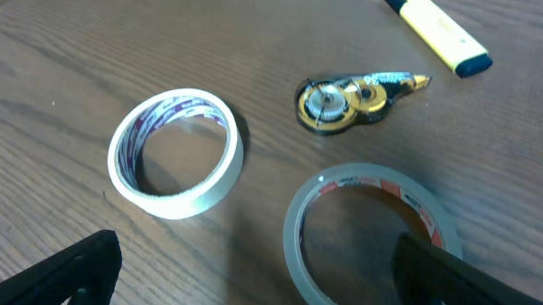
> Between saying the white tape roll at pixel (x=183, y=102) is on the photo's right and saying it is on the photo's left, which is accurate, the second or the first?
the second
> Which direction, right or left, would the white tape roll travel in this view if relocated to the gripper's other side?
right
